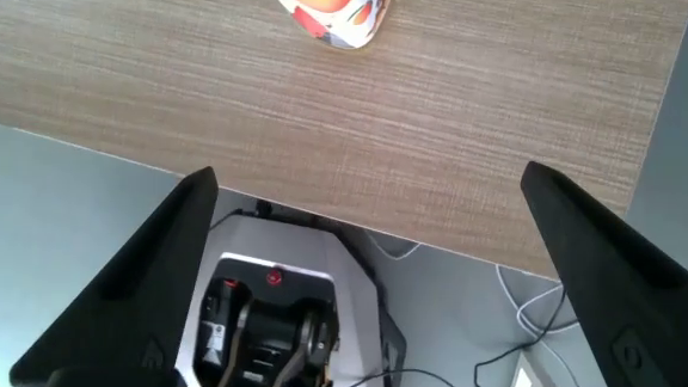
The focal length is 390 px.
The surface at (121, 63) is farther from the camera than the surface at (675, 18) by 73 mm.
From the lens, the surface at (587, 75) is about 256 mm away.
The surface at (180, 56) lies at roughly 310 mm from the camera.
The distance between the lens and the surface at (459, 184) is 270 mm.
In camera coordinates, the surface at (269, 171) has a depth of 295 mm.
The depth at the surface at (643, 133) is 251 mm.
